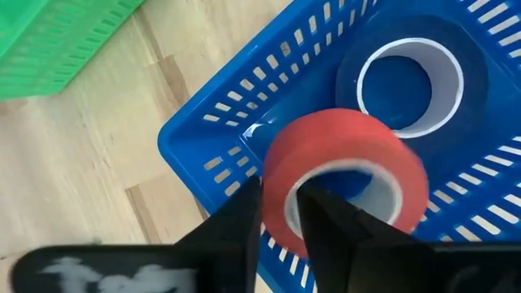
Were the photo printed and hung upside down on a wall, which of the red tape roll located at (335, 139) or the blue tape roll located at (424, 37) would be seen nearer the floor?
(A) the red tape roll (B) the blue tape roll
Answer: B
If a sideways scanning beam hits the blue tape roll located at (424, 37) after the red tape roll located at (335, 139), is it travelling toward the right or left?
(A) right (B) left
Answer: A
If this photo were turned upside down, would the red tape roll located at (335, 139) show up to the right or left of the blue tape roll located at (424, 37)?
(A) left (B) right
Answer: B
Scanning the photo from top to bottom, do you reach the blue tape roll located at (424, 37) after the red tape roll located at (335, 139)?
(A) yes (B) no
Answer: B
